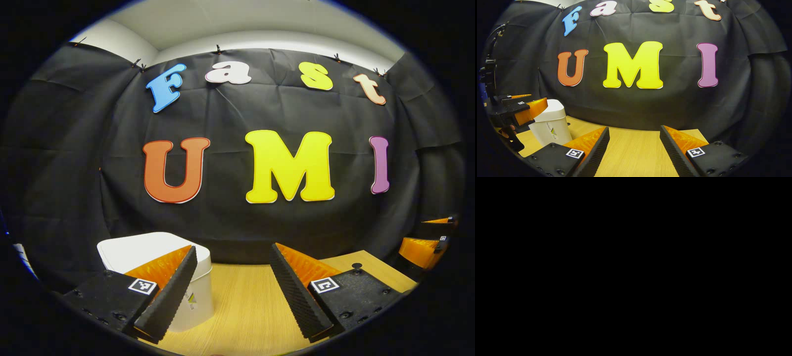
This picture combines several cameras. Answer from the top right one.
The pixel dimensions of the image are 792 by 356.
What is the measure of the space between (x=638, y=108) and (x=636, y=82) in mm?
189

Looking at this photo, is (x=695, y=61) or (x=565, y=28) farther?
(x=565, y=28)

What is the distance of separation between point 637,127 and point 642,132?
2.24 inches

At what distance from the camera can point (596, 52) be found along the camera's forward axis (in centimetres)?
65.0

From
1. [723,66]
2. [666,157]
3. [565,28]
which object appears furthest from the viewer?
[565,28]

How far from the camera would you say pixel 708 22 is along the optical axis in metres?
0.47

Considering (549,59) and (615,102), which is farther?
(549,59)

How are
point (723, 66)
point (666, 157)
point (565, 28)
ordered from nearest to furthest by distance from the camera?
point (666, 157)
point (723, 66)
point (565, 28)

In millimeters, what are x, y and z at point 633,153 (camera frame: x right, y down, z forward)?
(-8, 383, 444)

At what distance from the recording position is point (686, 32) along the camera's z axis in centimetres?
52.4

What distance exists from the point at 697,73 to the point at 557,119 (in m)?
0.78

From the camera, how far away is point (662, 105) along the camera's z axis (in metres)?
0.61

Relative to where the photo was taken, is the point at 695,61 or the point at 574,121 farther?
the point at 574,121

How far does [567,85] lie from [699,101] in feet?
3.18

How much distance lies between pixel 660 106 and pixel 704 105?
0.978 feet

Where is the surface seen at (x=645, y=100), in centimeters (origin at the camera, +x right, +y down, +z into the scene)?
(6.4, 7.9, 62.1)

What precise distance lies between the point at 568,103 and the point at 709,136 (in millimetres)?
1209

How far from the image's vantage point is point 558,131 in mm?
359

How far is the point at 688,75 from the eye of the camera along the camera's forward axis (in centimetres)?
55.3

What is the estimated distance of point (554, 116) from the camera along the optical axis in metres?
0.34

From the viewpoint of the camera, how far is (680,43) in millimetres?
542

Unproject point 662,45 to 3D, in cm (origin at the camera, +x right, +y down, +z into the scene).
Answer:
(17.1, -29.0, 56.2)

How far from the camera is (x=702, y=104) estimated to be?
1.879 feet
